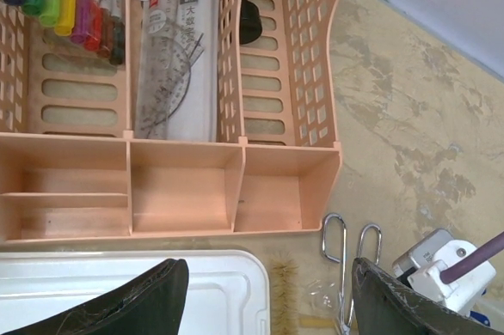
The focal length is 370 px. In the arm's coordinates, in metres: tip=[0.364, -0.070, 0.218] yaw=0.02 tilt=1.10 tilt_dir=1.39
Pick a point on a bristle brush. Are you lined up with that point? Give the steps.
Bristle brush: at (285, 304)
Going straight down, the gripper lands at: (196, 279)
Offset right in the image ≈ 0.087 m
Offset up in the image ≈ -0.023 m
Image right, in the arm's axes = (cos(yaw), sin(yaw)) = (cos(0.02), sin(0.02)) = (1.000, 0.020)
Image up, in the arm's axes = (-sin(yaw), cos(yaw)) = (-0.020, 1.000)
Move = offset right × image right + offset up × image up = 0.087 × (1.000, 0.020) + (-0.023) × (-0.020, 1.000) = (0.087, -0.021) m
Goal = tip + move = (0.364, -0.070) + (0.087, -0.021) = (0.451, -0.091) m
Length of the move = √(0.087² + (-0.021)²) = 0.089 m
Lined up (within 0.02 m)? 0.089 ≥ 0.02, so no
